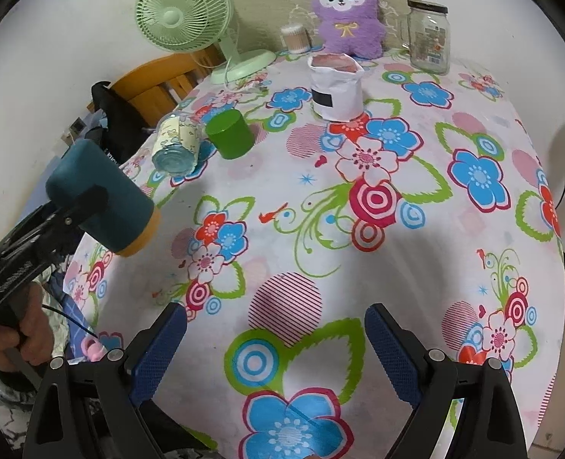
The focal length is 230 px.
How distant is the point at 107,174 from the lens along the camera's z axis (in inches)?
5.52

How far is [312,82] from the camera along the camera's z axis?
0.242m

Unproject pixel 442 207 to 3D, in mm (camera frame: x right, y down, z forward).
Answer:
(144, -21, 175)

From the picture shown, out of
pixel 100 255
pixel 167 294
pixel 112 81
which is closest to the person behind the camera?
pixel 167 294

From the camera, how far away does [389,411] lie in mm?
113

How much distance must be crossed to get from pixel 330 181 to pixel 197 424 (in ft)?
0.849

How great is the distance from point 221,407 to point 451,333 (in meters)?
0.188

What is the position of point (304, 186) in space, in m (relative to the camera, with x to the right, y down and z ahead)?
(0.021, -0.043, 0.230)

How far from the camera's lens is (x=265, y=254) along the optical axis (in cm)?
20.5

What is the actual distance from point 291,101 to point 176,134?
17.6 centimetres

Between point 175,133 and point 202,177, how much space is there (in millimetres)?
70

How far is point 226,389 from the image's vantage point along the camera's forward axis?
15.2 centimetres

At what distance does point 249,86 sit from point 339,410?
0.462 metres

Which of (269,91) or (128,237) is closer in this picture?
(128,237)

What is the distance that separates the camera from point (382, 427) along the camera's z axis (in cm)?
10.8

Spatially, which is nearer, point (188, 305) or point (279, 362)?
point (279, 362)

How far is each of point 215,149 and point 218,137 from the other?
0.060m

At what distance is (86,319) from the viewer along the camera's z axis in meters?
0.232

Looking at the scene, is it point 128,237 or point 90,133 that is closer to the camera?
point 128,237

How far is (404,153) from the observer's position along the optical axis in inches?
8.48

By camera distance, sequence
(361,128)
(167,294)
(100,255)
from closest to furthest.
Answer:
(167,294), (361,128), (100,255)

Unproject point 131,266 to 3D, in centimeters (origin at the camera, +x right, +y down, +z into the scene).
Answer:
(-19.3, 4.5, 25.2)

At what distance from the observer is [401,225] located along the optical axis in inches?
7.08
